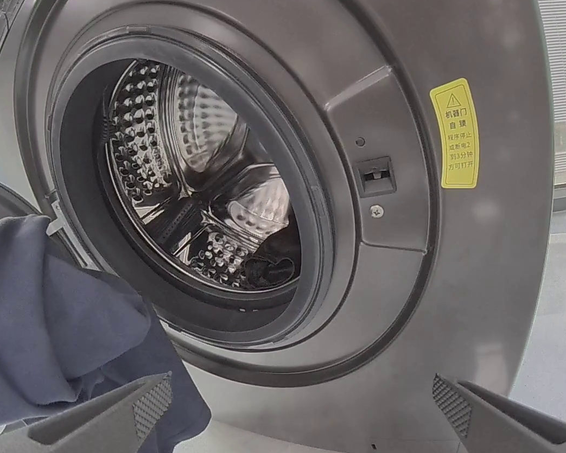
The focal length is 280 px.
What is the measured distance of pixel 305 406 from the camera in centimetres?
32.7

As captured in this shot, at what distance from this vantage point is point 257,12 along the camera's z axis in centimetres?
13.2

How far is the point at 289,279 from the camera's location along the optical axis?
34.1cm

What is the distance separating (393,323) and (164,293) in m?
0.293

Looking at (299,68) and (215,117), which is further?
(215,117)

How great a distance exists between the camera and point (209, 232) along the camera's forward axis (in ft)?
1.983

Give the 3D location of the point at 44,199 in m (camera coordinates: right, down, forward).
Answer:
(-0.330, -0.039, 0.322)

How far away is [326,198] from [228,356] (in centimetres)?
26.6

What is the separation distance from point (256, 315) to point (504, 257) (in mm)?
253

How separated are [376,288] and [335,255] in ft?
0.132

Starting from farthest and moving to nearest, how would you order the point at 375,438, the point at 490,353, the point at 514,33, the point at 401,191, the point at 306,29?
the point at 375,438, the point at 490,353, the point at 401,191, the point at 306,29, the point at 514,33

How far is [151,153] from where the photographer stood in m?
0.540

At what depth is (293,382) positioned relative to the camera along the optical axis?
0.300m

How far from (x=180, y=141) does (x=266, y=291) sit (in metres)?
0.394

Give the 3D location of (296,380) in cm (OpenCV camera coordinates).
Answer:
(1.4, 17.6, 29.8)

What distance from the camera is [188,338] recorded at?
0.355 m

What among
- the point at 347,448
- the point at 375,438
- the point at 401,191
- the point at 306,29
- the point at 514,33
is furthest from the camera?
the point at 347,448

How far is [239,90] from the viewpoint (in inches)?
6.13

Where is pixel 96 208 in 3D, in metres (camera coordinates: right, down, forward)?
(-0.238, -0.025, 0.325)

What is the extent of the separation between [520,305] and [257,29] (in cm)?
23.9

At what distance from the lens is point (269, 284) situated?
1.163ft

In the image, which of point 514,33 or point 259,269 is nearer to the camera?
point 514,33
